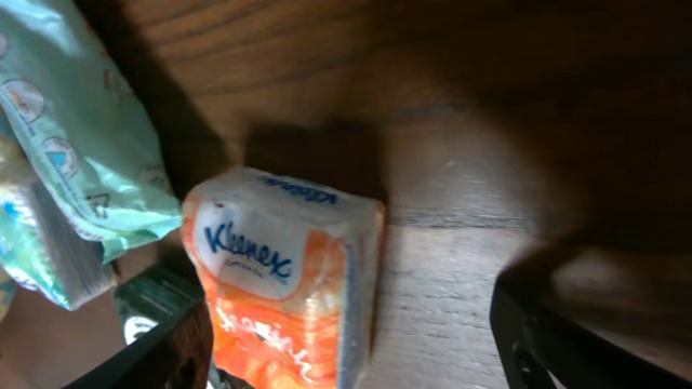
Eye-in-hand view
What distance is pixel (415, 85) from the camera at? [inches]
approximately 3.2 in
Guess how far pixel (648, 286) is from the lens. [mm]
approximately 76 mm
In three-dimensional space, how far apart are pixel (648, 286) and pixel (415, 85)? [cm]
approximately 6.8 cm
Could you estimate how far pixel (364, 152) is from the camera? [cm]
approximately 9.5 cm
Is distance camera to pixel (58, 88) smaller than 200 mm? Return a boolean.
true
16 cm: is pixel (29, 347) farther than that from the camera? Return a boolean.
true
